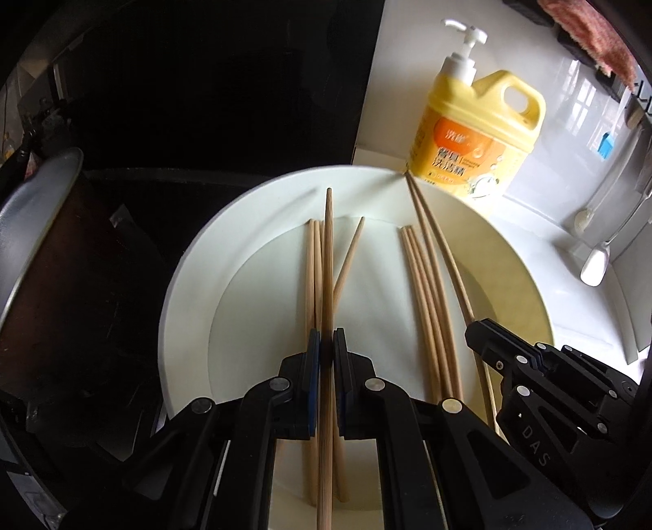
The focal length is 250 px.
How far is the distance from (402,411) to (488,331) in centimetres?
9.4

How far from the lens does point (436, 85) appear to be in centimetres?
18.0

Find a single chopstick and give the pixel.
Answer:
(328, 253)

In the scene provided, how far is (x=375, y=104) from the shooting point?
27.2cm

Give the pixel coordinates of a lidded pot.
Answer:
(37, 253)

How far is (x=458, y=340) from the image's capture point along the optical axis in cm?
19.2

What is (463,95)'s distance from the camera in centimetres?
16.5

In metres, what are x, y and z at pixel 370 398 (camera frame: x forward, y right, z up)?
(0.074, 0.014, -0.041)

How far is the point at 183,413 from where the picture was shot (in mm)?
60

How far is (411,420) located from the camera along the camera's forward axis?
6.1cm

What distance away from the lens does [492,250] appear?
0.671 feet

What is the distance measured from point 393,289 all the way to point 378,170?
109mm

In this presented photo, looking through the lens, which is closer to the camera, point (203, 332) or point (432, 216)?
point (203, 332)

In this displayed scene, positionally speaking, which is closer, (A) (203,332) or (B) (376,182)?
(A) (203,332)

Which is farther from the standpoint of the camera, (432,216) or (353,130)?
(353,130)

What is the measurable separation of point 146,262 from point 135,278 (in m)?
0.025

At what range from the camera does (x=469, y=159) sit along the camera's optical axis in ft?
0.715

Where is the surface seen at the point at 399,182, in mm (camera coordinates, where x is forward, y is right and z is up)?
(220, 69, 86)

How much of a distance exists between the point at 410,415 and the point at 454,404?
1.6cm
